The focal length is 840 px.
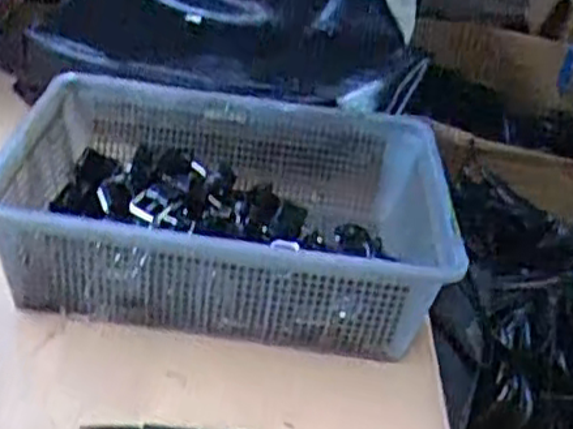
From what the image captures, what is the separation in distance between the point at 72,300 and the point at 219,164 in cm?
20.7

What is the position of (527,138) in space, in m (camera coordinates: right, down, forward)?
(0.721, -0.227, 2.575)

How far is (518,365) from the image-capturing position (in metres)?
1.068

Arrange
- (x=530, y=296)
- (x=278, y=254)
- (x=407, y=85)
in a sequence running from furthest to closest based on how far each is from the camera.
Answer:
(x=530, y=296) > (x=407, y=85) > (x=278, y=254)

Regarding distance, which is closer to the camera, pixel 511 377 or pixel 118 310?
pixel 118 310

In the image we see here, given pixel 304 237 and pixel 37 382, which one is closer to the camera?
pixel 37 382

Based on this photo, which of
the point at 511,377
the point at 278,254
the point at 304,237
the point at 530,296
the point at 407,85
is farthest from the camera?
the point at 530,296

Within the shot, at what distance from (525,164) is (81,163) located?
1412mm

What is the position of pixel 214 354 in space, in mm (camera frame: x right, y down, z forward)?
(-46, 90, 541)

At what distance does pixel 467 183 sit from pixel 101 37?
61.5 centimetres

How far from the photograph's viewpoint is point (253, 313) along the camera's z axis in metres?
0.538

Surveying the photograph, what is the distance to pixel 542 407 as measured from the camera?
1.080 metres

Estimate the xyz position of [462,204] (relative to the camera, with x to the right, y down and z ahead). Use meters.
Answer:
(0.277, -0.016, 1.347)

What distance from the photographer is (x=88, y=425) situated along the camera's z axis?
1.542ft

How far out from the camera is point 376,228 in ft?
2.443

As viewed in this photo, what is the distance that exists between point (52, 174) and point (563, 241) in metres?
0.884

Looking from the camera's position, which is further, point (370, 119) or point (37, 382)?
point (370, 119)

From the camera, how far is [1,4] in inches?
37.06

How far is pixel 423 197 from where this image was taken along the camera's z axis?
0.697 metres

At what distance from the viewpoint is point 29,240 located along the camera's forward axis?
1.668 ft

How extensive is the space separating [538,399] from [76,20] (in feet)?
2.573

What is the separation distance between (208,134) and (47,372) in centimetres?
25.7

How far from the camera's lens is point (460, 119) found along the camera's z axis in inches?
114.53
